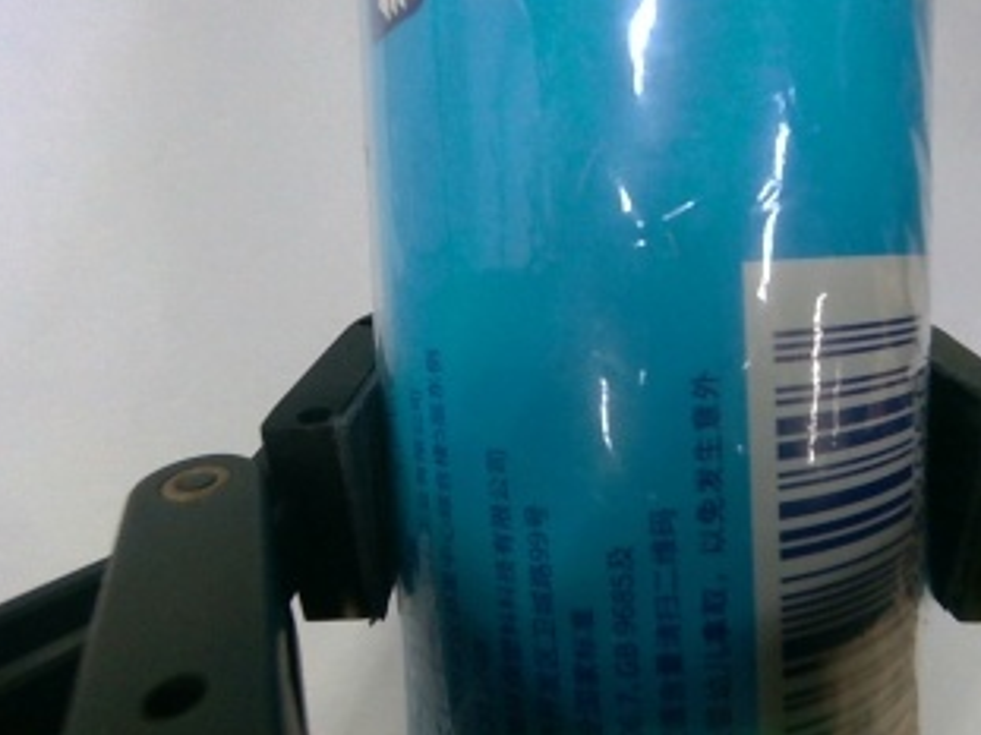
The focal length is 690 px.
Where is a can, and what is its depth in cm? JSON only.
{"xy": [651, 152], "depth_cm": 6.1}
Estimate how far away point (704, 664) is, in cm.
6.7
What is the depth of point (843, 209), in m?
0.07
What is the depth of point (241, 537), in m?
0.07
